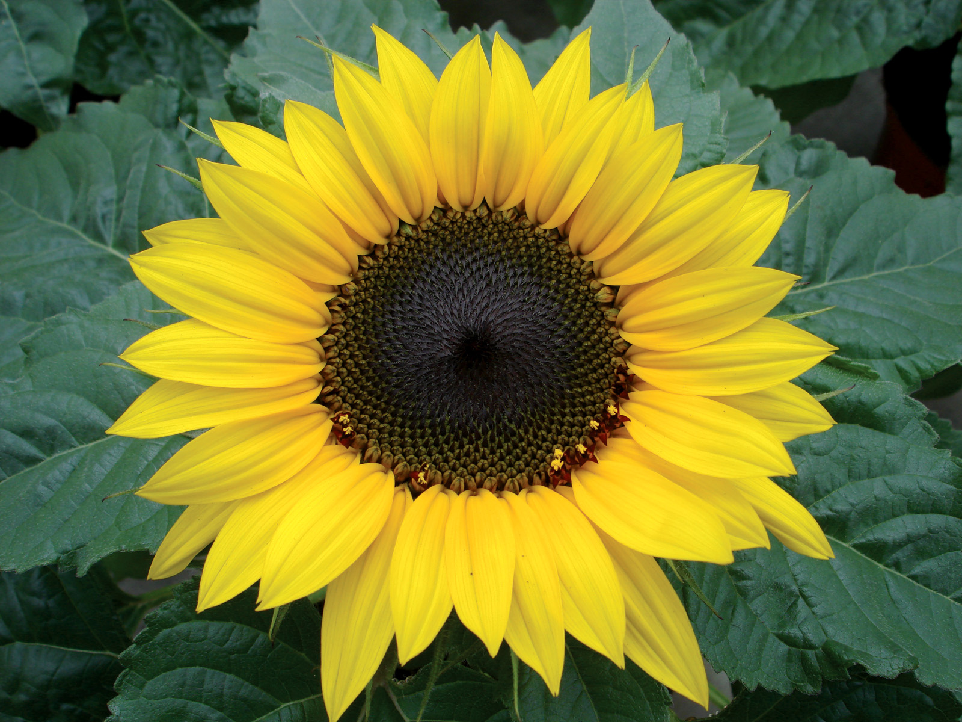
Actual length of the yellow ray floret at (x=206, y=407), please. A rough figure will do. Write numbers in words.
Five centimetres.
